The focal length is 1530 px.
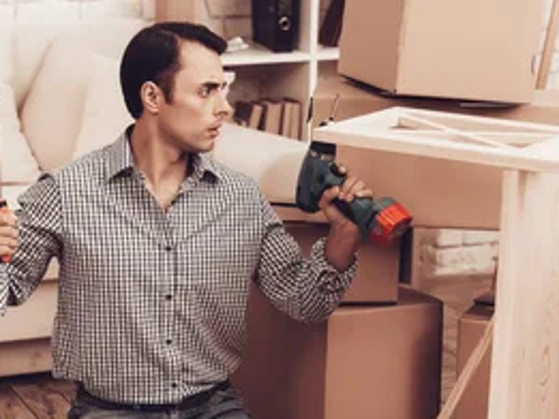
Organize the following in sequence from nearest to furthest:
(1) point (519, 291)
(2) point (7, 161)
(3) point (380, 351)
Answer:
(1) point (519, 291)
(3) point (380, 351)
(2) point (7, 161)

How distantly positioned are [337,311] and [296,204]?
0.22 metres

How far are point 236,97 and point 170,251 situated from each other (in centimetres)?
190

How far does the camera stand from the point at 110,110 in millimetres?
3746

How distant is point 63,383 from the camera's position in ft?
11.8

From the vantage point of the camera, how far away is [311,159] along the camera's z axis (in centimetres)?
274

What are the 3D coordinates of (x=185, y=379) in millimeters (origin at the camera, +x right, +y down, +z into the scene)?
(-167, 302, 2696)

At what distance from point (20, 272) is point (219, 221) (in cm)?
37

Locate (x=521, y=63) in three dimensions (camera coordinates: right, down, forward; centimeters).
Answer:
(43, -26, 277)

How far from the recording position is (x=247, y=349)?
3169 millimetres

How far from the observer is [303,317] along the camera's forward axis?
2.79 meters

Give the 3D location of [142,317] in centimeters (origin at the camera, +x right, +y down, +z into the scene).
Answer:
(-24, 19, 266)

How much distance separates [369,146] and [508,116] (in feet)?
1.47

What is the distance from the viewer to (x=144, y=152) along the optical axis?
8.93 feet

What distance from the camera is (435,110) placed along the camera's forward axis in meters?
2.81

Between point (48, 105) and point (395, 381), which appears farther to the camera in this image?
point (48, 105)

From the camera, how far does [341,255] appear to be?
2.71 metres

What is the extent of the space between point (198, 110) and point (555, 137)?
61cm

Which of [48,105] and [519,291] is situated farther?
[48,105]

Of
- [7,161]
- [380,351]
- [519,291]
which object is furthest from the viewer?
[7,161]

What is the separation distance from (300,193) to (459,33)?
398mm

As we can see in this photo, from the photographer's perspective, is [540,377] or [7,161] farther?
[7,161]

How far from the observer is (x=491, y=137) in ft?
8.17
